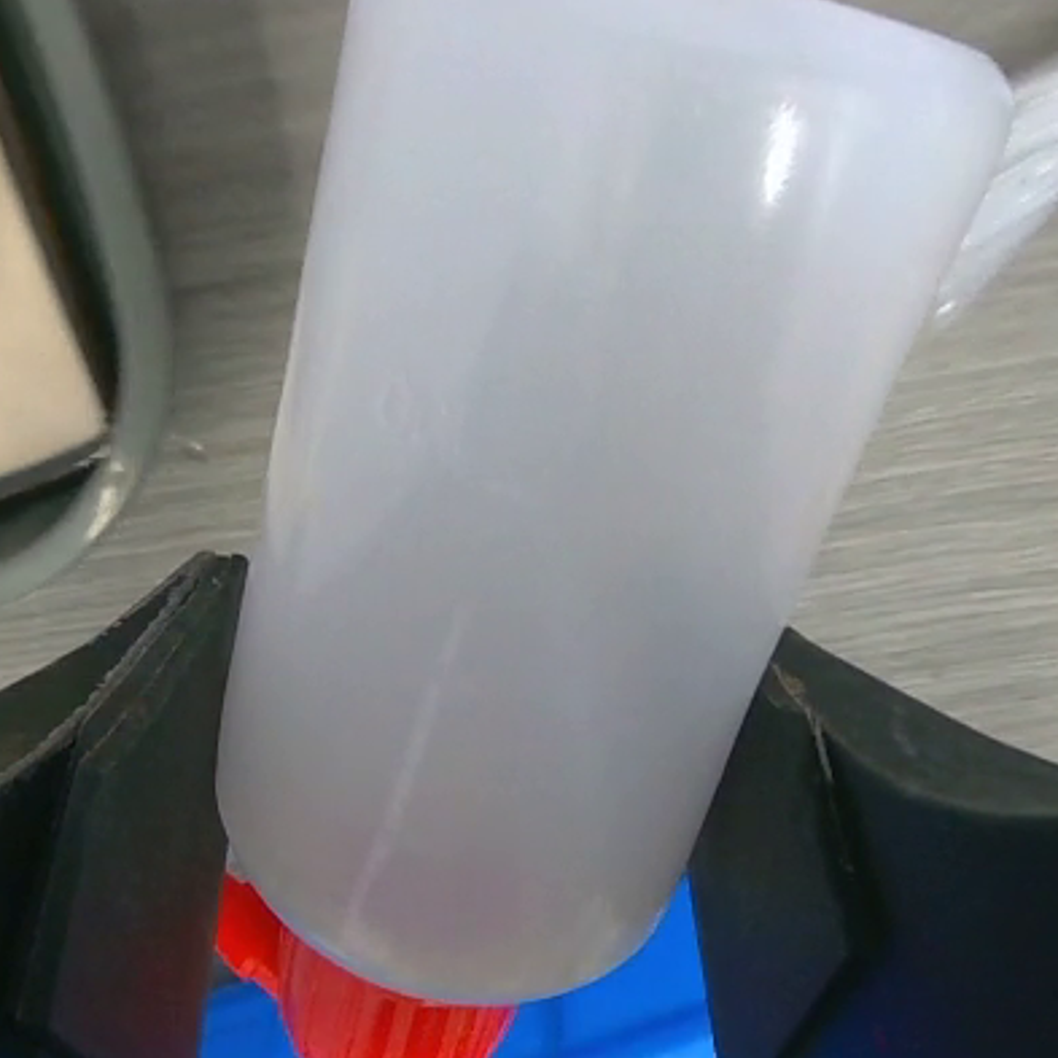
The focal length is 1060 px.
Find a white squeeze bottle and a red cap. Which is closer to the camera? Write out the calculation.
White squeeze bottle: pixel (647, 197), depth ≈ 7.9 cm
Red cap: pixel (359, 1032), depth ≈ 12.8 cm
Compare the depths: 7.9 < 12.8
Closer: white squeeze bottle
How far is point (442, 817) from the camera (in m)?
0.102
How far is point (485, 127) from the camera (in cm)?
8.0
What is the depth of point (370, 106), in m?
0.085
